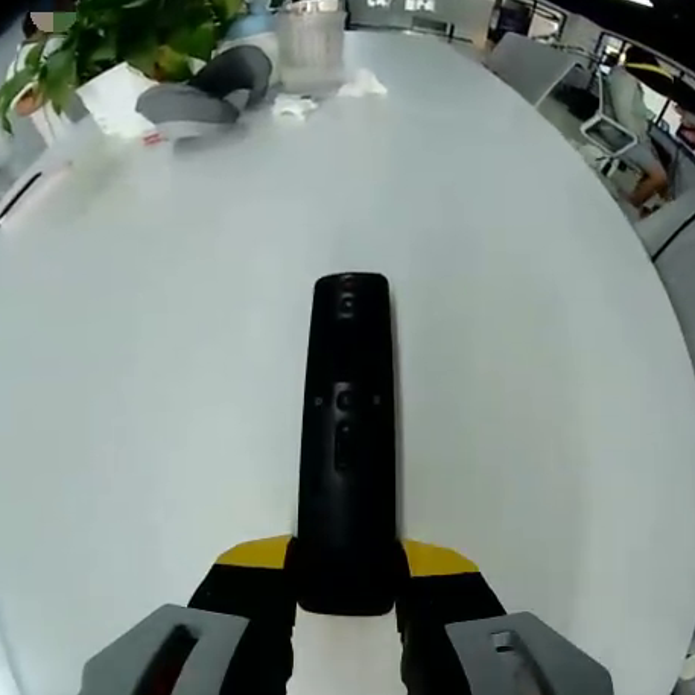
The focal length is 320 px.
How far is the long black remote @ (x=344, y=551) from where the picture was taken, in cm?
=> 9.7 centimeters
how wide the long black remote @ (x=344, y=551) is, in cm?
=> 3.6 centimeters
